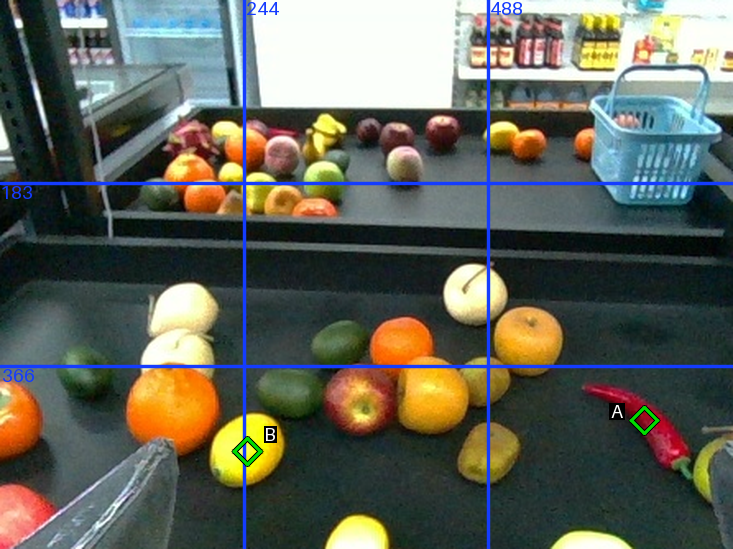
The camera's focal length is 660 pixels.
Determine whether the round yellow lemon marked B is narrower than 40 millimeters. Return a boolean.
false

